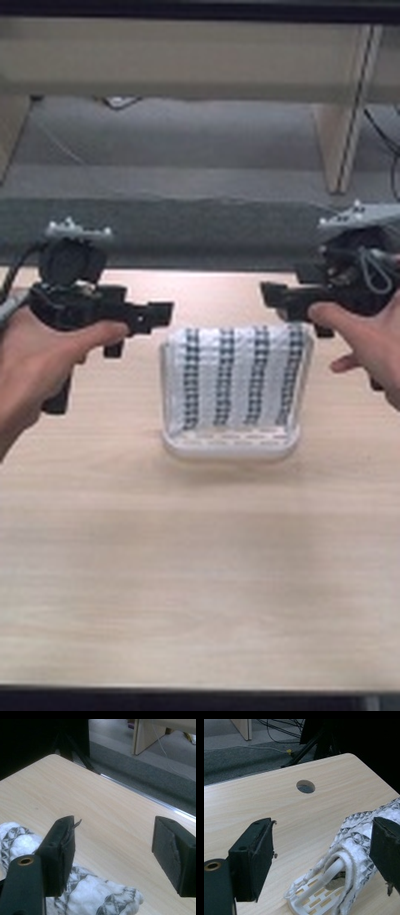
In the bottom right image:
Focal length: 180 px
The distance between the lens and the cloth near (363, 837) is 14 cm.
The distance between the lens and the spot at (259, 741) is 160 cm.
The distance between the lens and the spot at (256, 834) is 8 cm.
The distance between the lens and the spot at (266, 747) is 156 cm.
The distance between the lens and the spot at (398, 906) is 31 cm.
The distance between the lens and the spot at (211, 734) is 152 cm.
